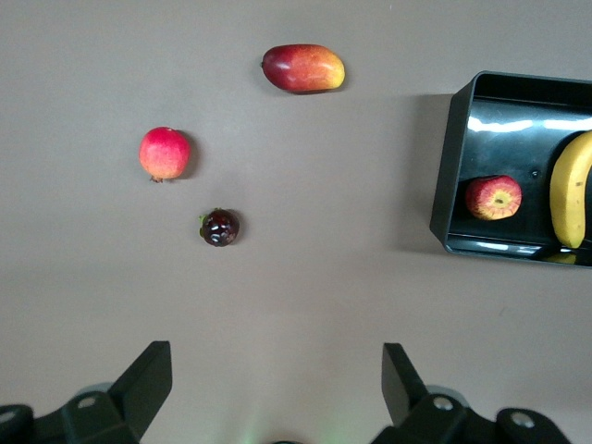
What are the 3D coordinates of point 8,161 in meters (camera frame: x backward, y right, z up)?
(-0.613, -0.501, 0.111)

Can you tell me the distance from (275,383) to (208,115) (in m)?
0.491

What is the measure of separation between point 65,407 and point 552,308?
2.352ft

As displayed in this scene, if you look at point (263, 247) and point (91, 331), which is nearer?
point (263, 247)

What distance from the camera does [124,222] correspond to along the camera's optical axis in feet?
2.044

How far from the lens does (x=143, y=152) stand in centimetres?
53.0

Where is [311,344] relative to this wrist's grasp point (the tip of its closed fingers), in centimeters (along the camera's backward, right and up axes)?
(-48.1, 3.2, -15.2)

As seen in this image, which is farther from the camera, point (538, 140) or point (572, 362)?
point (572, 362)

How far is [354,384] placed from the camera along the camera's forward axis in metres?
0.655

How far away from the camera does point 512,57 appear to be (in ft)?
1.768

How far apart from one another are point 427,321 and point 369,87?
40.6cm

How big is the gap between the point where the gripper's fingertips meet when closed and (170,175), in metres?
0.452

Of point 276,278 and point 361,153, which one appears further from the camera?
point 276,278

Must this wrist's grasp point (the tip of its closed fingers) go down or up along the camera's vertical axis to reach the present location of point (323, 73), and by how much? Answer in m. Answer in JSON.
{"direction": "up", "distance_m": 0.282}

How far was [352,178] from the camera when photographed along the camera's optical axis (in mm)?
586

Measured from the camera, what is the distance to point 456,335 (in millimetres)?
626

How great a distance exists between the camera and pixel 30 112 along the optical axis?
595 millimetres

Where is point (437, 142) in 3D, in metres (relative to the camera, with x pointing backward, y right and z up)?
(-0.569, 0.221, 0.132)

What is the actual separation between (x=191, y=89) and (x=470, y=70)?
0.438m

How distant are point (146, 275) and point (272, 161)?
0.999ft

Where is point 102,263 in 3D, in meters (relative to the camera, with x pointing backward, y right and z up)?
(-0.640, -0.353, -0.067)

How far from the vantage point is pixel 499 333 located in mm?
620

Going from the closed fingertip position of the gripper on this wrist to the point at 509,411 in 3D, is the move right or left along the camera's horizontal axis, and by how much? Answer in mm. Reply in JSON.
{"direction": "right", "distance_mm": 70}

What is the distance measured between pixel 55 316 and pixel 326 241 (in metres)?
0.524

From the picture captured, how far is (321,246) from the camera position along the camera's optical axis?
0.611 metres

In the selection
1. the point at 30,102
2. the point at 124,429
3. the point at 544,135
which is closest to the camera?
the point at 124,429

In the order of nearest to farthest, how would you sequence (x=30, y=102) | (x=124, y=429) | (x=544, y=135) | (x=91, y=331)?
(x=124, y=429) < (x=544, y=135) < (x=30, y=102) < (x=91, y=331)
